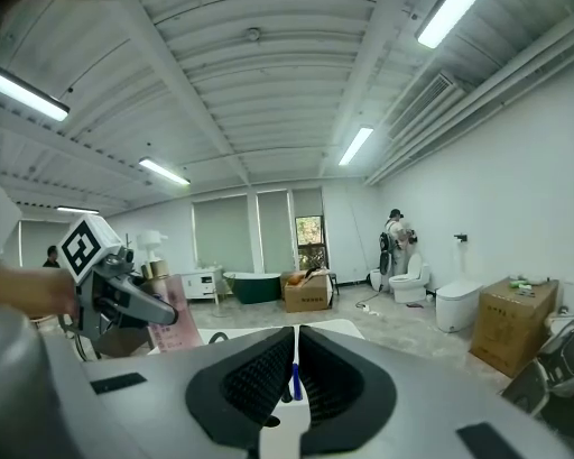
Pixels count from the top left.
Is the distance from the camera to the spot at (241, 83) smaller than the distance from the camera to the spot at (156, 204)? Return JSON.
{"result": true}
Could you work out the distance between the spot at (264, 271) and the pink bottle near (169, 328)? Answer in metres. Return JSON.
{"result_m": 4.16}
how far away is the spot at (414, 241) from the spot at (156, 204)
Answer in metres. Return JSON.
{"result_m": 6.50}
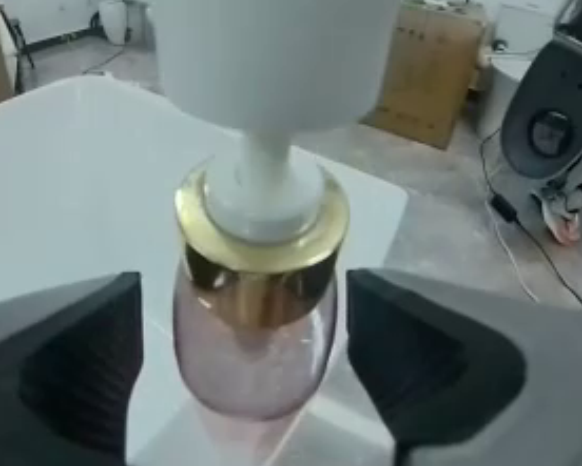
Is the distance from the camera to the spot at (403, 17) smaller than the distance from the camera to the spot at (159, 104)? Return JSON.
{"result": false}
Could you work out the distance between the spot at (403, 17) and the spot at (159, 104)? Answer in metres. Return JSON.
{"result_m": 1.28}
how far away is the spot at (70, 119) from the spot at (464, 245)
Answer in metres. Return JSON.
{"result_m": 1.34}
